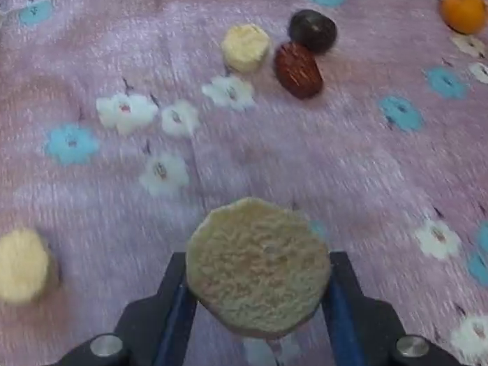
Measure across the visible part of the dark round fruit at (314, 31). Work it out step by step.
Physical span: about 2.5 cm
Opposite edges: (291, 18), (334, 43)
Span in pixels = sqrt((334 - 291)^2 + (43 - 18)^2) = 50 px
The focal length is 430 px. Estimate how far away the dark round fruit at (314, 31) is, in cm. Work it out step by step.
Distance from the camera = focal length * physical span / span in pixels = 430 * 2.5 / 50 = 21.5 cm
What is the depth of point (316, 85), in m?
0.199
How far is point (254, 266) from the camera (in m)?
0.102
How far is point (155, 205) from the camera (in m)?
0.167
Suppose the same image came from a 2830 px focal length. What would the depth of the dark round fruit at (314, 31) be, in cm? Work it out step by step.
Distance from the camera = focal length * physical span / span in pixels = 2830 * 2.5 / 50 = 141.5 cm
